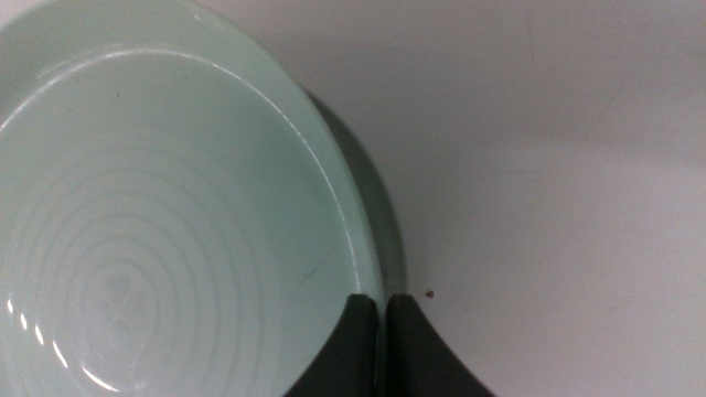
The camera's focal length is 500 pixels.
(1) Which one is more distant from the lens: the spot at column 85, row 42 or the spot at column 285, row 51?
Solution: spot at column 285, row 51
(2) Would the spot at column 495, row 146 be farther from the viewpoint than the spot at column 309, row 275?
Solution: yes
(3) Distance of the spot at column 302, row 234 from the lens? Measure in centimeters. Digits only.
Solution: 15.6
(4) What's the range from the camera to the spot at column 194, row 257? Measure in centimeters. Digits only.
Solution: 16.0
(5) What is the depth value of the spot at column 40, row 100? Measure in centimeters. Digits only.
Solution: 17.3
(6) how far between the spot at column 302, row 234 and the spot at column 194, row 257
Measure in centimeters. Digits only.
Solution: 3.6
